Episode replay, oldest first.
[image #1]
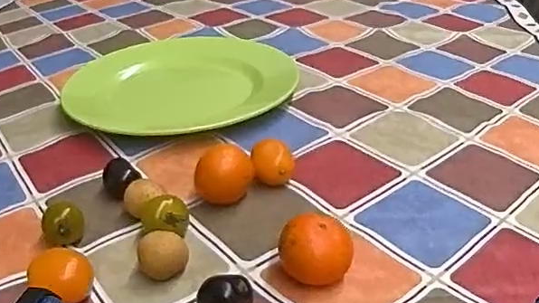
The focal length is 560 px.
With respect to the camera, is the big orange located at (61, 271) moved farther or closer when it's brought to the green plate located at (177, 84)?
farther
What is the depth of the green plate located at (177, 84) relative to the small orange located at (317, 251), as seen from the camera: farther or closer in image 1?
farther
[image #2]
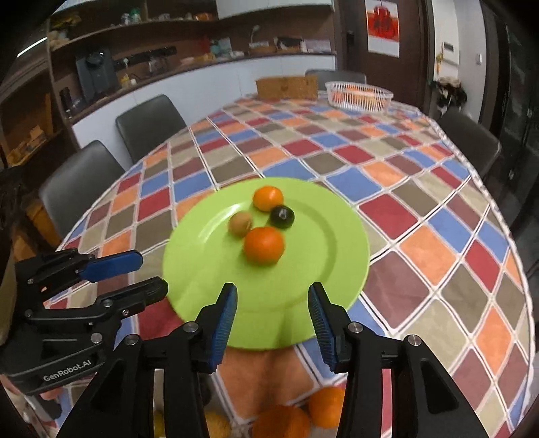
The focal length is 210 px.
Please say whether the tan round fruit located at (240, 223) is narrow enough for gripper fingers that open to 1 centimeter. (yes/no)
no
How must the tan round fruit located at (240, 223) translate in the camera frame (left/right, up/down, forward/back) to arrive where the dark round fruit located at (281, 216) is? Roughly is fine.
right by 4 centimeters / up by 1 centimeter / forward by 1 centimeter
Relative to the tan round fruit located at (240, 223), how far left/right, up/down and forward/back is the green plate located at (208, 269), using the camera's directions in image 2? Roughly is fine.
left by 3 centimeters / down by 5 centimeters / back by 1 centimeter
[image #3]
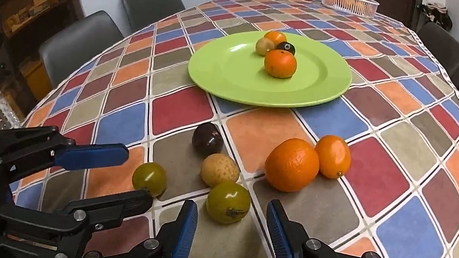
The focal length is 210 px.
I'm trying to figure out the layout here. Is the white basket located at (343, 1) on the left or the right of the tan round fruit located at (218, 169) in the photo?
right
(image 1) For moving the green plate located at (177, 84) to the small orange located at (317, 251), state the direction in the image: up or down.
down
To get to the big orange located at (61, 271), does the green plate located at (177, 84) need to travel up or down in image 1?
down
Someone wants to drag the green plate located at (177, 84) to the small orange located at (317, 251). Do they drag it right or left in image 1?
right
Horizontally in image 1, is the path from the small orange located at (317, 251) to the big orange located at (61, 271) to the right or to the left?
left
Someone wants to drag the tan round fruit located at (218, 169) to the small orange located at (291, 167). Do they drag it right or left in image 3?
right
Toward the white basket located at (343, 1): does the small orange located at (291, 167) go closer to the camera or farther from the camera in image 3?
farther
